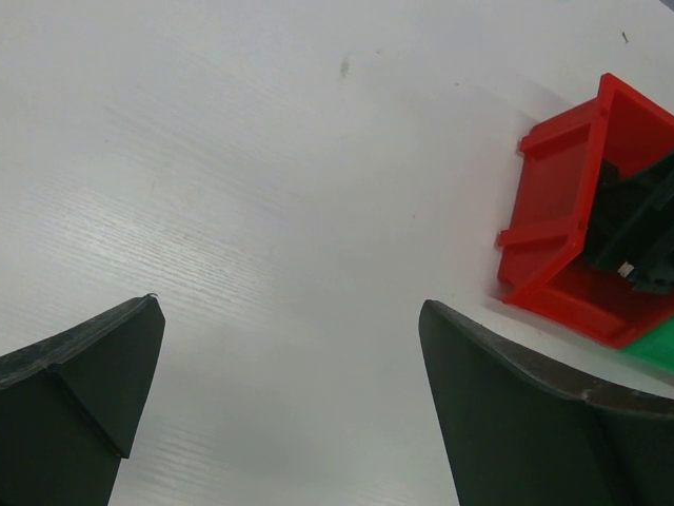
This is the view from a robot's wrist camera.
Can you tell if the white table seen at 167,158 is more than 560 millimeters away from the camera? No.
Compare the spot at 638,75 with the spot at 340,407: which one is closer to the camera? The spot at 340,407.
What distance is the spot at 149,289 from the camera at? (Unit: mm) 276 millimeters.
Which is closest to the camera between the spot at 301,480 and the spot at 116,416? The spot at 116,416.
